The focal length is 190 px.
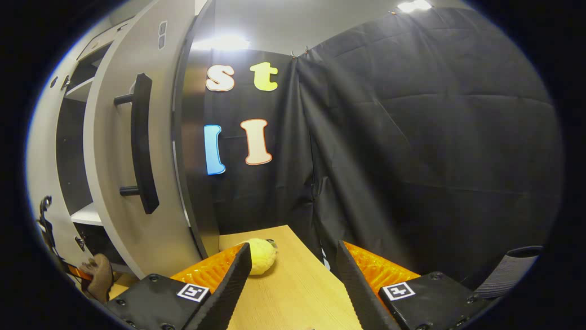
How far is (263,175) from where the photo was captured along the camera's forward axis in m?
1.078

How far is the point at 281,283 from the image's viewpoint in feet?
1.600

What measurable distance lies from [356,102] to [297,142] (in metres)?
0.486

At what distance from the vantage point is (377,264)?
9.2cm

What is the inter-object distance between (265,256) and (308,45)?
1.606 metres

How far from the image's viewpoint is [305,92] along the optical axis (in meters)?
1.132

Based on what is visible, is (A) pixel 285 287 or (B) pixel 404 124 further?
(B) pixel 404 124

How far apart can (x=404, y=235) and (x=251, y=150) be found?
93.6 centimetres

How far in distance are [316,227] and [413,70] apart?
1.082m

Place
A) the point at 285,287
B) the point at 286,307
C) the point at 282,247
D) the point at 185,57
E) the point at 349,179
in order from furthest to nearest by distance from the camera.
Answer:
the point at 349,179 > the point at 282,247 > the point at 285,287 > the point at 286,307 > the point at 185,57

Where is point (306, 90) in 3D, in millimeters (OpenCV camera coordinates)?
(88, -571, 1121)

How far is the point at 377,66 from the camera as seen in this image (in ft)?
2.070

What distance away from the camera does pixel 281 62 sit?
3.870ft

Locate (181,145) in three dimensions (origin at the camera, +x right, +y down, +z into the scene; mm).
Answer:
(-214, -44, 296)

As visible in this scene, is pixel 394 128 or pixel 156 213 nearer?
pixel 156 213

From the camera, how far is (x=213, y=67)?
0.878 meters

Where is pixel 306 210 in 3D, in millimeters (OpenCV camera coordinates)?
(84, 325, 1110)

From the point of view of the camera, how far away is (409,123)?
557 mm

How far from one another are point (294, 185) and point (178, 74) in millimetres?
955

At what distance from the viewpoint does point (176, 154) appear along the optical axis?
0.289 metres

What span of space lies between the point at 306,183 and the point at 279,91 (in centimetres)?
73.0

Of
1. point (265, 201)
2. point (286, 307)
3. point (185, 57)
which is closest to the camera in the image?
point (185, 57)
